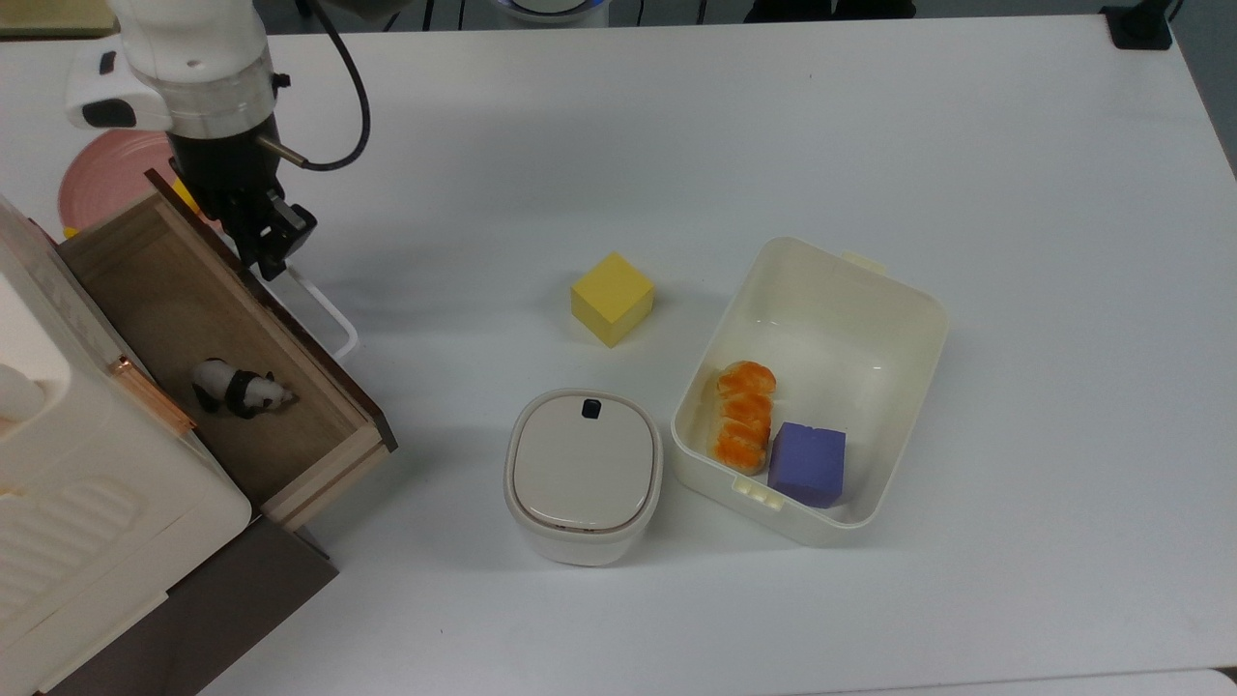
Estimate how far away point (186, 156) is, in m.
0.603
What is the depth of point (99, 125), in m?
0.565
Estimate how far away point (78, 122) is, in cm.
56.1
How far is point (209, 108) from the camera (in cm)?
55.9
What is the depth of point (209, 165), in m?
0.605
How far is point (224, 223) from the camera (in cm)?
70.8
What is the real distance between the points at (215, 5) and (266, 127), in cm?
11.3
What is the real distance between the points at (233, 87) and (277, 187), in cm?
10.8
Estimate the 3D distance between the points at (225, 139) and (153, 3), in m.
0.118
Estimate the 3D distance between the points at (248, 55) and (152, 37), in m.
0.056
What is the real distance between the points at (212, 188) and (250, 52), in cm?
11.7
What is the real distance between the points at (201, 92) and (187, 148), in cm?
6.3
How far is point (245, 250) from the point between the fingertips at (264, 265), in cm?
2.0
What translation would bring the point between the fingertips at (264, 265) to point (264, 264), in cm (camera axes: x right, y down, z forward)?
1.1, 0.2, -2.6
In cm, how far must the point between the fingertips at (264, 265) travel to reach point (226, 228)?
5.1
